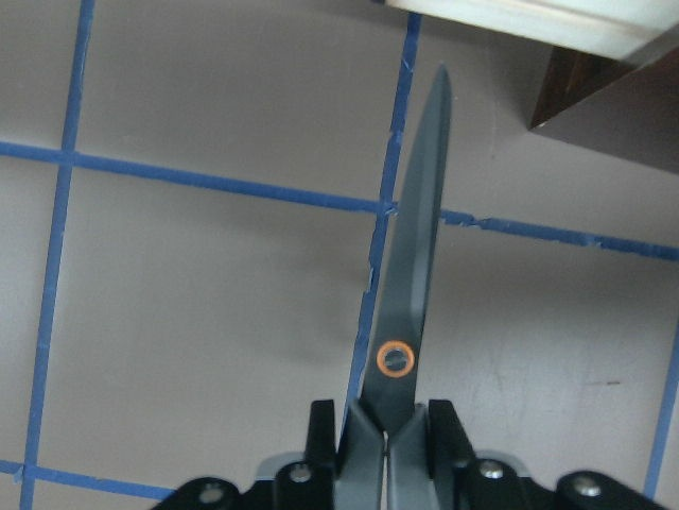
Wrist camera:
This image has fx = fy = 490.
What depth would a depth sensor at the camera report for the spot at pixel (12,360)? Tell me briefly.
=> Measured from the camera, the spot at pixel (12,360) is 379 mm away.
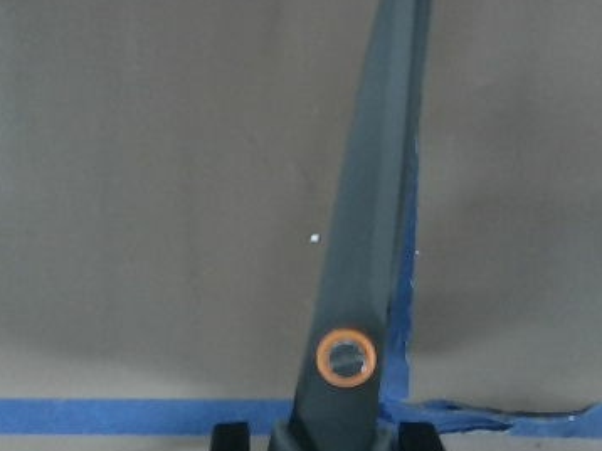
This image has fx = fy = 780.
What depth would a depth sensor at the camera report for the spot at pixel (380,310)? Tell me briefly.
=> Measured from the camera, the spot at pixel (380,310) is 147 mm away.
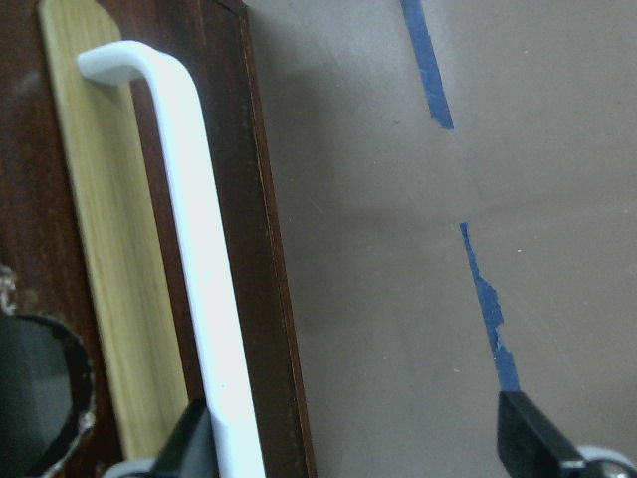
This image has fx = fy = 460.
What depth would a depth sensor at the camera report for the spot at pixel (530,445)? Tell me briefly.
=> Measured from the camera, the spot at pixel (530,445) is 122 mm away.
